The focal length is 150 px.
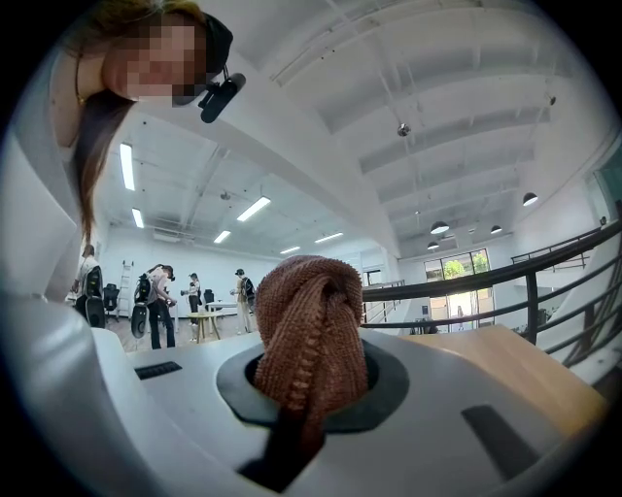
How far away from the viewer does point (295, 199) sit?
13.720ft

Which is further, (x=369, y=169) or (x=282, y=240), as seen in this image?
(x=282, y=240)

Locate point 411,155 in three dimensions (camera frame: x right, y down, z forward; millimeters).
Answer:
(2378, -2274, 2827)

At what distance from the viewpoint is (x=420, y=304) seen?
6491 millimetres

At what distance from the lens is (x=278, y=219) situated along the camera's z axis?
17.089 feet

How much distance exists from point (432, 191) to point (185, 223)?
28.673 feet

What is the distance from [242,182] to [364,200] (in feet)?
9.778

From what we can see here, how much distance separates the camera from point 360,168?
3430 mm

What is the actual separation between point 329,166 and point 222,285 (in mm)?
6313

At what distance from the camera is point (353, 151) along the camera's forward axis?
2970 millimetres

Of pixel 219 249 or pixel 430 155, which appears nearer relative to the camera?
pixel 430 155

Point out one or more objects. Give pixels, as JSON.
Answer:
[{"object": "cloth", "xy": [311, 320]}]

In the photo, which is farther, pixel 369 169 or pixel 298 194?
pixel 298 194

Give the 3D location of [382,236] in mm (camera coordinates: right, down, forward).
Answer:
(2093, -381, 4236)

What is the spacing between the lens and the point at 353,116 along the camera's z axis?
2.011m

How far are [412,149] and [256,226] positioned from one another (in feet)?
18.271

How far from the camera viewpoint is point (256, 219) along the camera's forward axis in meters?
5.021

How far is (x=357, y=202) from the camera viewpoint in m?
2.704
